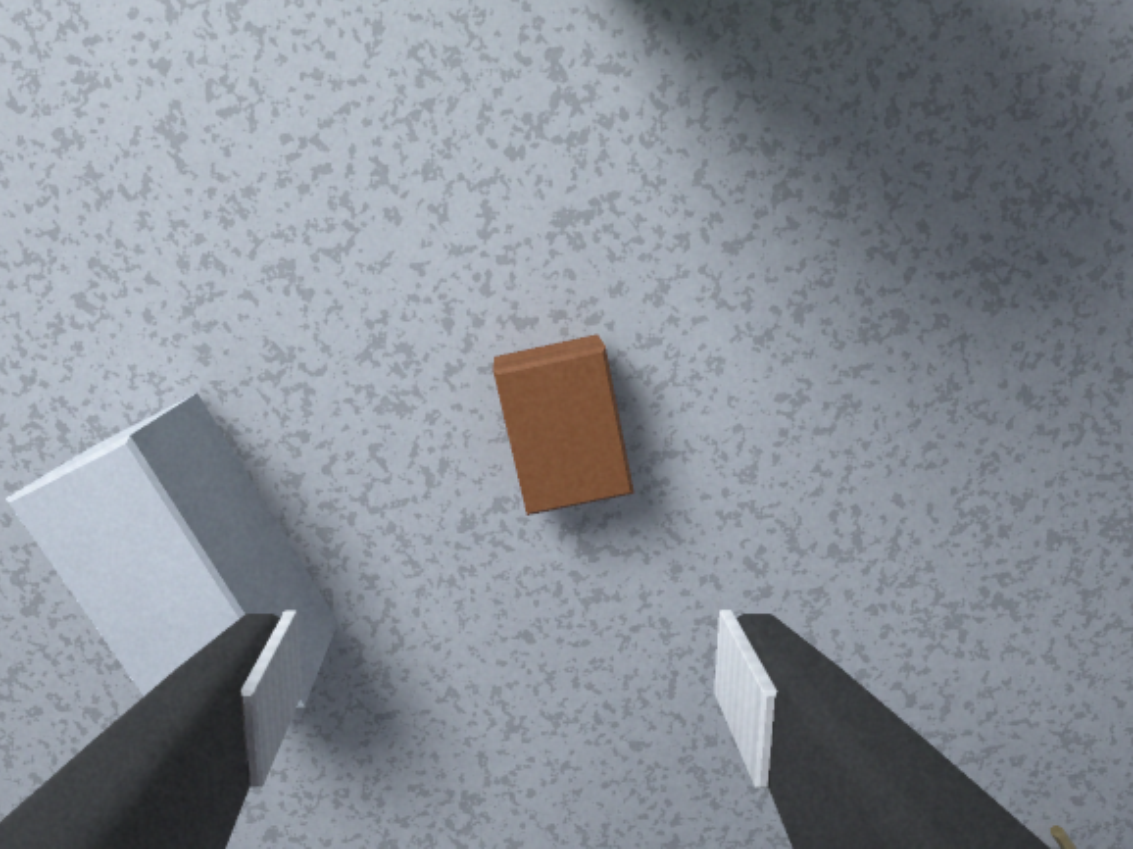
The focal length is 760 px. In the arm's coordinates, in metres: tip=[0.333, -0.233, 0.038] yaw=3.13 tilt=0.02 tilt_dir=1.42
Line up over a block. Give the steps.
Block: pixel (563, 424)
Spot straight below the gripper: (508, 437)
Gap right in the image ≈ 0.013 m
Gap up in the image ≈ 0.008 m
Image right, in the arm's axes = (cos(yaw), sin(yaw)) = (cos(3.13), sin(3.13)) = (-1.000, 0.012)
Image up, in the arm's axes = (-sin(yaw), cos(yaw)) = (-0.012, -1.000)
Move = gap right * image right + gap up * image up = 0.013 * (-1.000, 0.012) + 0.008 * (-0.012, -1.000) = (-0.013, -0.008) m
New position = tip + move = (0.333, -0.233) + (-0.013, -0.008) = (0.320, -0.241) m
Length of the move = sqrt((-0.013)^2 + (-0.008)^2) = 0.015 m
Lined up already (within 0.02 m)? 0.015 < 0.02, so yes
